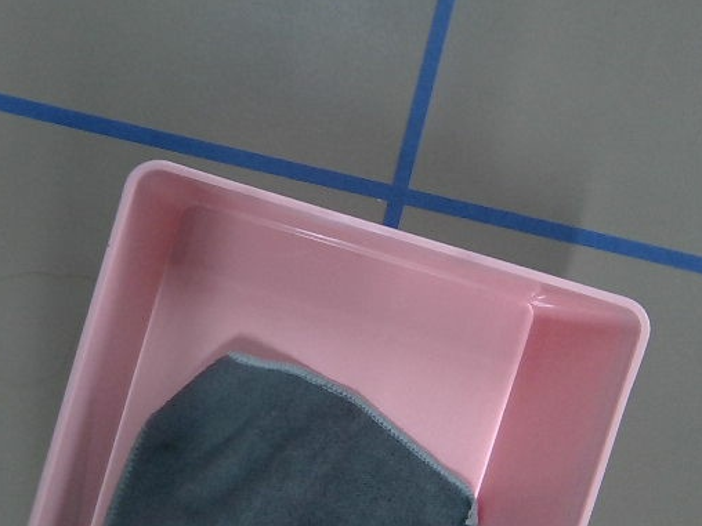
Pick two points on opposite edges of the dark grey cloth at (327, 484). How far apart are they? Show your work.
Real size ≈ 20.8 cm
Edges: (119, 484), (463, 484)
Size in pixels = 463 − 119 = 344 px
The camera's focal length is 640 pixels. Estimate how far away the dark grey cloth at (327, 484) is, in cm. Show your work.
Distance from the camera = focal length × real size / size in pixels = 640 × 20.8 / 344 = 38.7 cm
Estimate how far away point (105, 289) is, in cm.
28.0
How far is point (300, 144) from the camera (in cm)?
37.8
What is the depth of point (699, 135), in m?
0.38
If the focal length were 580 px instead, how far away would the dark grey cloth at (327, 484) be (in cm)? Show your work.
Distance from the camera = focal length × real size / size in pixels = 580 × 20.8 / 344 = 35.1 cm
